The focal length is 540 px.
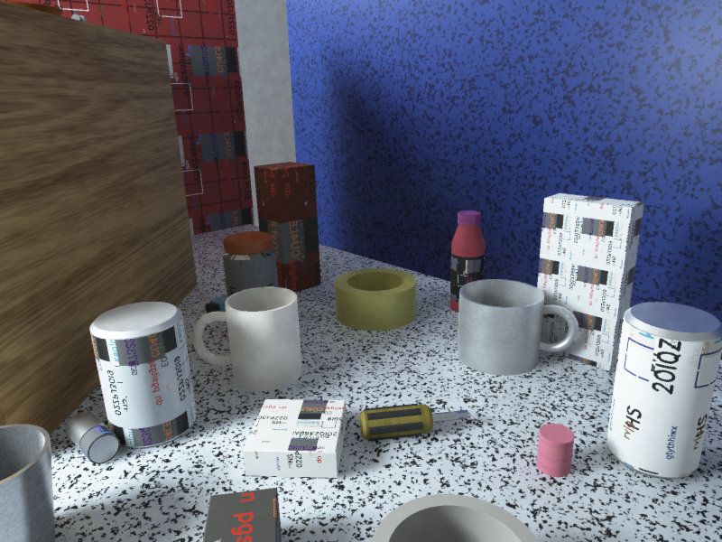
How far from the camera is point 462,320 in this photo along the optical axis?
58.0 centimetres

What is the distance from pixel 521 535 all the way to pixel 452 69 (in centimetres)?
81.6

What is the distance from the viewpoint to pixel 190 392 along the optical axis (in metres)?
0.482

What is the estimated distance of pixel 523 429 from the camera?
0.473 metres

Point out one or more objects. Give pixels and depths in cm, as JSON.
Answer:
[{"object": "box", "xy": [588, 272], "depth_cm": 55.4}, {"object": "screwdriver", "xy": [402, 421], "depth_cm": 45.5}, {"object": "mug", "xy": [505, 328], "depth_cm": 54.6}]

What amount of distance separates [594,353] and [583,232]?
131 mm

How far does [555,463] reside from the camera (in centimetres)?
41.0

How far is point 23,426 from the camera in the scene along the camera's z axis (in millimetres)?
365

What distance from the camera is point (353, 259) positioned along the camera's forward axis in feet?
3.194

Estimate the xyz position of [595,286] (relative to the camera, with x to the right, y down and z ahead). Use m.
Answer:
(0.242, 0.016, 0.553)

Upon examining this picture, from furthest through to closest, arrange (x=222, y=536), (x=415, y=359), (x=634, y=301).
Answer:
(x=634, y=301) → (x=415, y=359) → (x=222, y=536)

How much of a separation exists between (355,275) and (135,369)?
0.359 m

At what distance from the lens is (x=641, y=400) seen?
397mm

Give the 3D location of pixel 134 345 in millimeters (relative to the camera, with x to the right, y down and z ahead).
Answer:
(-181, 60, 428)

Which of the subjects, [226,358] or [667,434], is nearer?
[667,434]

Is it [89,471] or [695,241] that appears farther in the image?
[695,241]

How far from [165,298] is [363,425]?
40.4 cm

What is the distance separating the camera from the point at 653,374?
385 millimetres
